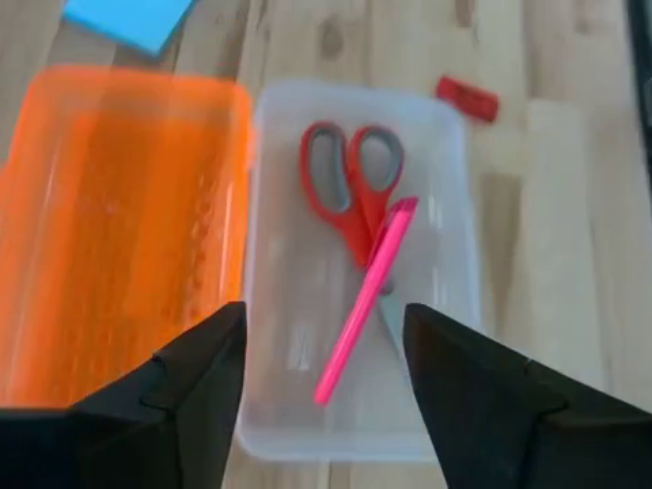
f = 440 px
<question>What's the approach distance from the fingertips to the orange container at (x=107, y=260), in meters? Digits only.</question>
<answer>0.155</answer>
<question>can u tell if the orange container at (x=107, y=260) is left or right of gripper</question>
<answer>left</answer>
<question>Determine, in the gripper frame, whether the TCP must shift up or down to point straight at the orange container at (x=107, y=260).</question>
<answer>down</answer>
